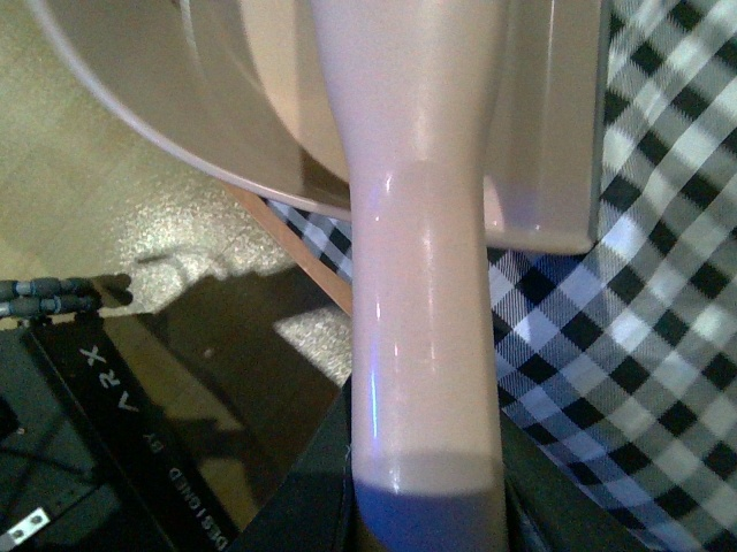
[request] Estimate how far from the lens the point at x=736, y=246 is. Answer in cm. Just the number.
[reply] 14.2
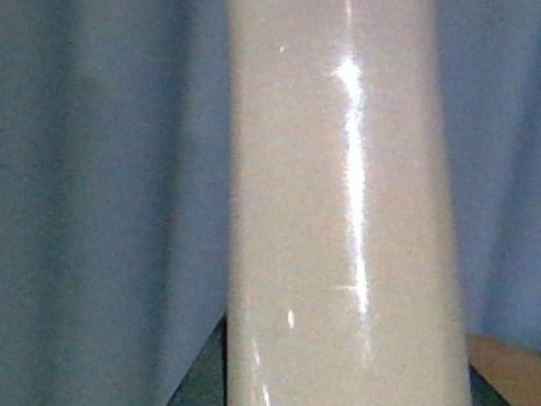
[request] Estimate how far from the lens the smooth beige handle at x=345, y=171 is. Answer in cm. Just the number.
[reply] 7.7
